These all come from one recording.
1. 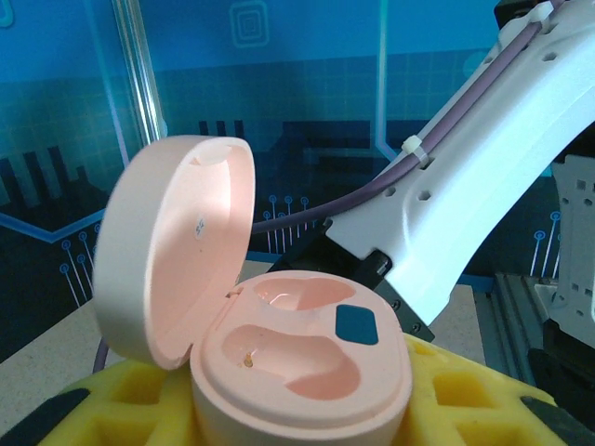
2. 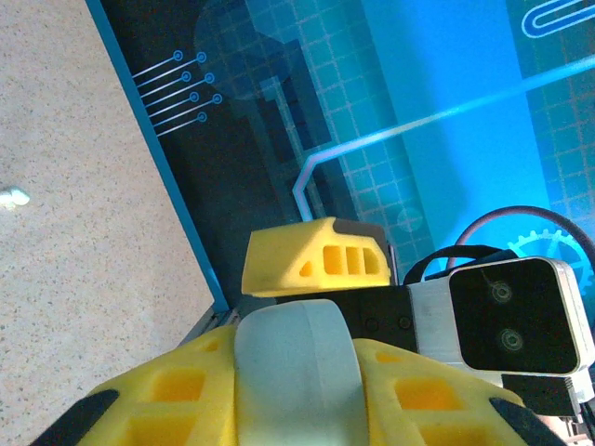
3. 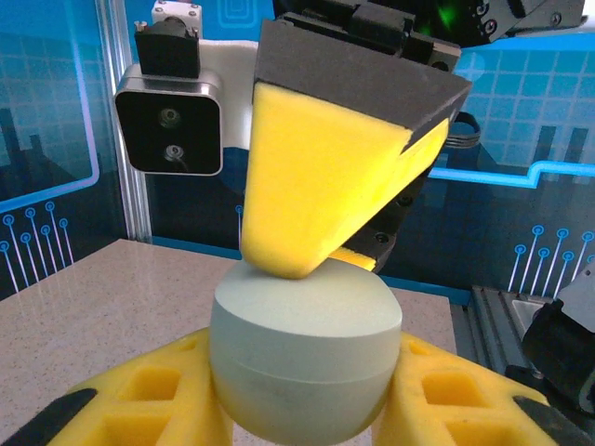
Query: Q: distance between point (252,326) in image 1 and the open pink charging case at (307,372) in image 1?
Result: 0.013 m.
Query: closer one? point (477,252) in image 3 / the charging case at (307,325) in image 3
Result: The charging case at (307,325) in image 3.
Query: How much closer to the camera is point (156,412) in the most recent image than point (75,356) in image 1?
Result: 0.504 m.
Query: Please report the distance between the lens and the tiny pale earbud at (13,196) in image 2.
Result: 0.354 m.
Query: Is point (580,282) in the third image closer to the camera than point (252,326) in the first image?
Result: No.
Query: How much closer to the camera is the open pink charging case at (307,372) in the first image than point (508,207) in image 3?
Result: 0.545 m.
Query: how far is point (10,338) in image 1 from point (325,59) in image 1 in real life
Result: 0.701 m.
